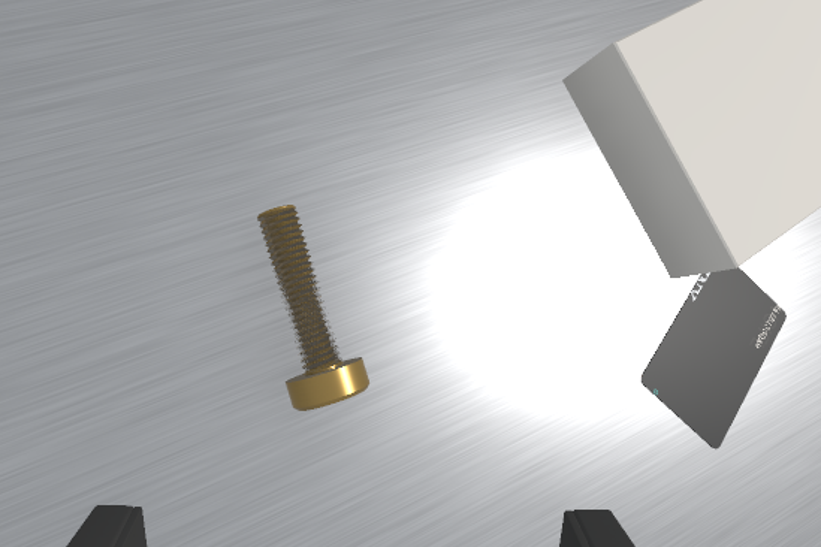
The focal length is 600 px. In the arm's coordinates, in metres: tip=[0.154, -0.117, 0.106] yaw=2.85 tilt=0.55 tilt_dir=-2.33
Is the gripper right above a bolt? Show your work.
Bolt: pixel (311, 328)
Going straight down, the gripper lands at: (268, 443)
Offset right in the picture ≈ 0.012 m
Offset up in the picture ≈ 0.044 m
Picture right, in the arm's axes = (cos(yaw), sin(yaw)) = (cos(2.85), sin(2.85)) = (-0.958, 0.287)
Picture up, in the arm's axes = (-sin(yaw), cos(yaw)) = (-0.287, -0.958)
Move = offset right · picture right + offset up · picture up = 0.012 · (-0.958, 0.287) + 0.044 · (-0.287, -0.958) = (-0.024, -0.039) m
Goal = tip + move = (0.154, -0.117) + (-0.024, -0.039) = (0.130, -0.156) m
Distance to move = √((-0.024)² + (-0.039)²) = 0.046 m
Lined up (within 0.02 m)? 0.046 ≥ 0.02, so no
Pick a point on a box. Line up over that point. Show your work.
Box: pixel (724, 115)
Going straight down, the gripper lands at: (268, 443)
Offset right in the picture ≈ 0.196 m
Offset up in the picture ≈ 0.144 m
Picture right, in the arm's axes = (cos(yaw), sin(yaw)) = (cos(2.85), sin(2.85)) = (-0.958, 0.287)
Picture up, in the arm's axes = (-sin(yaw), cos(yaw)) = (-0.287, -0.958)
Move = offset right · picture right + offset up · picture up = 0.196 · (-0.958, 0.287) + 0.144 · (-0.287, -0.958) = (-0.229, -0.082) m
Goal = tip + move = (0.154, -0.117) + (-0.229, -0.082) = (-0.075, -0.199) m
Distance to move = √((-0.229)² + (-0.082)²) = 0.243 m
Already lined up (within 0.02 m)? 0.243 ≥ 0.02, so no
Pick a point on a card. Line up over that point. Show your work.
Card: pixel (714, 351)
Going straight down, the gripper lands at: (268, 443)
Offset right in the picture ≈ 0.218 m
Offset up in the picture ≈ 0.039 m
Picture right, in the arm's axes = (cos(yaw), sin(yaw)) = (cos(2.85), sin(2.85)) = (-0.958, 0.287)
Picture up, in the arm's axes = (-sin(yaw), cos(yaw)) = (-0.287, -0.958)
Move = offset right · picture right + offset up · picture up = 0.218 · (-0.958, 0.287) + 0.039 · (-0.287, -0.958) = (-0.220, 0.025) m
Goal = tip + move = (0.154, -0.117) + (-0.220, 0.025) = (-0.066, -0.092) m
Distance to move = √((-0.220)² + 0.025²) = 0.221 m
Already lined up (within 0.02 m)? 0.221 ≥ 0.02, so no
